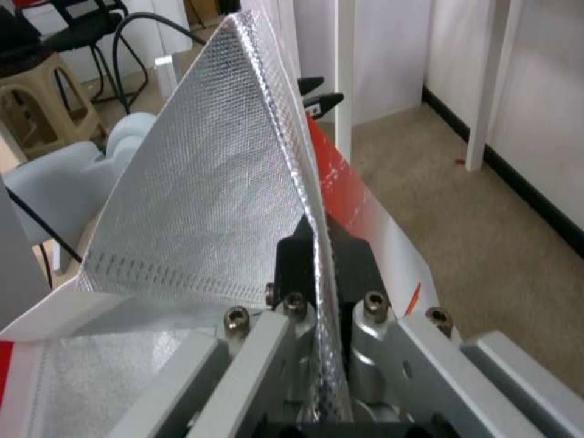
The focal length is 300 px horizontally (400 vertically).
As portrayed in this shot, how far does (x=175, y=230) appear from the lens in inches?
6.95

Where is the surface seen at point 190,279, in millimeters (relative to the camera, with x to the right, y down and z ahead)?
(-66, 29, 187)

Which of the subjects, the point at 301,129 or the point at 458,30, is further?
the point at 458,30

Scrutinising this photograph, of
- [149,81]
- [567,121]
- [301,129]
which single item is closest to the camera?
[301,129]

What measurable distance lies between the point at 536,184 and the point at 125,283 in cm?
120.8

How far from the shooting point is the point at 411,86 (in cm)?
145.4

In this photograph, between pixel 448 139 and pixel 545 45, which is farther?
pixel 448 139

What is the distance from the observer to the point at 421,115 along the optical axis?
56.68 inches

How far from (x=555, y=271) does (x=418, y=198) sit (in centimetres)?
42.9

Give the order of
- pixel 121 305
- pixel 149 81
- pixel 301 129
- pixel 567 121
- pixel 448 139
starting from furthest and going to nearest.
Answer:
pixel 149 81 → pixel 448 139 → pixel 567 121 → pixel 121 305 → pixel 301 129

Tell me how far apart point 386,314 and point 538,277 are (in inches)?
40.05

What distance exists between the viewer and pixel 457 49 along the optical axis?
1.222 meters

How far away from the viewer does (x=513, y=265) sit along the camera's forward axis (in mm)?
882

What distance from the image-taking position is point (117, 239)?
174 millimetres

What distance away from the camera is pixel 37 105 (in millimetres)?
1486

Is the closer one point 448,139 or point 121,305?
point 121,305

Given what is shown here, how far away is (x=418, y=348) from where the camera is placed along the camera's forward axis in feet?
0.242

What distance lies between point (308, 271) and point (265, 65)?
0.234 ft

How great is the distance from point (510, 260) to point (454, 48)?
0.718m

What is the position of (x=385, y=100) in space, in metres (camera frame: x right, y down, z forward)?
(0.454, -0.443, 1.468)

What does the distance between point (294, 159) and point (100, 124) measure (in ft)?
6.651

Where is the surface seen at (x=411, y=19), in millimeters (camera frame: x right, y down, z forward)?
(513, -658, 1290)

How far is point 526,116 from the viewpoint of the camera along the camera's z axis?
956 millimetres
